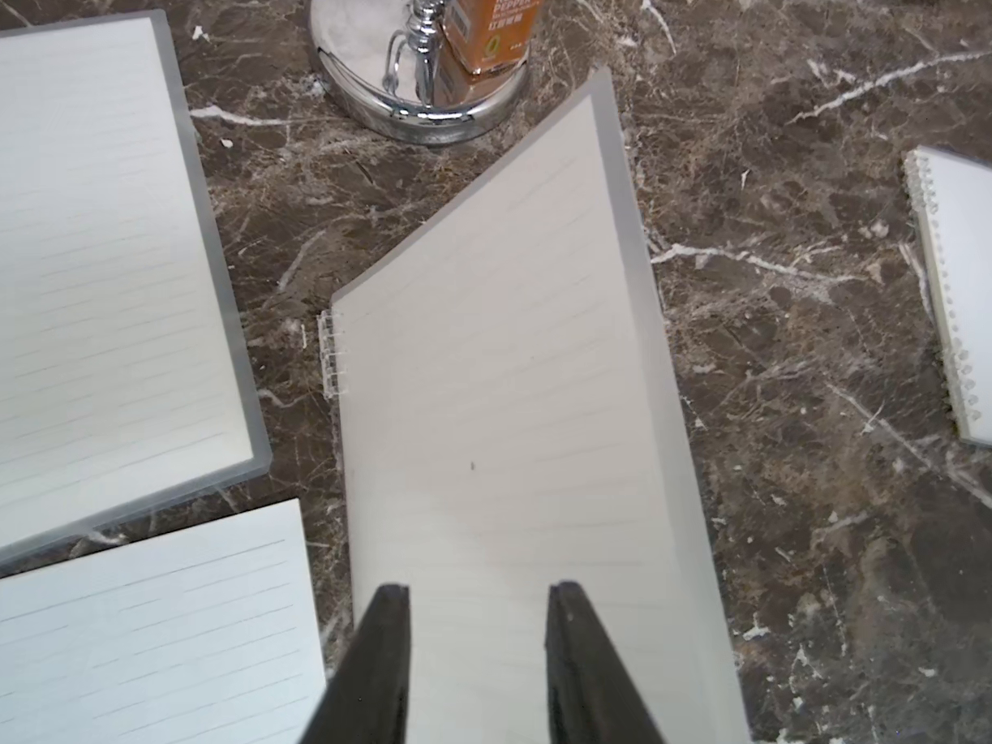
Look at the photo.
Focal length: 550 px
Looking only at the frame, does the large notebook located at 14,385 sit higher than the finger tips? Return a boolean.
True
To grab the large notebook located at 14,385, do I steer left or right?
Left!
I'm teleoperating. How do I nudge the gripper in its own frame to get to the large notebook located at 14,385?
Left 21.3 centimetres, down 5.6 centimetres and forward 14.7 centimetres
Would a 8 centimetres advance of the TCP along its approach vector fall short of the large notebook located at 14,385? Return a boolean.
True
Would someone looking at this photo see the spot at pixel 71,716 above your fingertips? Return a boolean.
False
